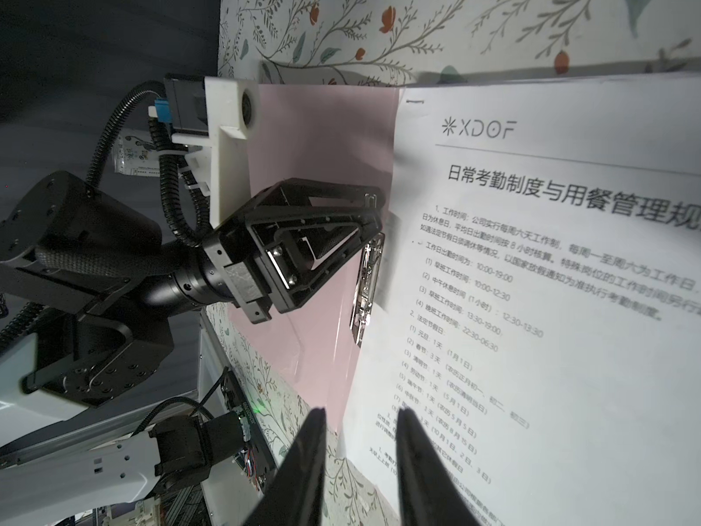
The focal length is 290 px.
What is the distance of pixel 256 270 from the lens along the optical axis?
0.188m

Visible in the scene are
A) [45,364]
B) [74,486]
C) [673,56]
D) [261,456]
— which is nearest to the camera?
[673,56]

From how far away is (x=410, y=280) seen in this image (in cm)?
21.2

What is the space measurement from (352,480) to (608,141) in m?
0.328

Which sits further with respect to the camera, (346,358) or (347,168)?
(346,358)

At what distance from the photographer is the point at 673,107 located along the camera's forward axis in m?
0.103

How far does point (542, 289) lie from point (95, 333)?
0.292m

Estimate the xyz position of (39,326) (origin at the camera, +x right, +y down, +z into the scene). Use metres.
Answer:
(-0.237, 0.045, 0.236)

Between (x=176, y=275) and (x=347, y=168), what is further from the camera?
(x=347, y=168)

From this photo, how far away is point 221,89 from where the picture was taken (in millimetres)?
167

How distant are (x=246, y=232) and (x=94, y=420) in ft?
2.638

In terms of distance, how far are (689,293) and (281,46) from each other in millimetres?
383

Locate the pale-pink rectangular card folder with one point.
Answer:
(320, 136)

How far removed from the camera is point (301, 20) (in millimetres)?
295

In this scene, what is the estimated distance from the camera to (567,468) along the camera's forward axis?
0.477 feet

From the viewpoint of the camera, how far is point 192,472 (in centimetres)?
43.6

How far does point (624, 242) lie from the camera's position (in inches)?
4.66

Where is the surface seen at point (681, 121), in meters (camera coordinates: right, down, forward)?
(0.121, -0.048, 0.102)
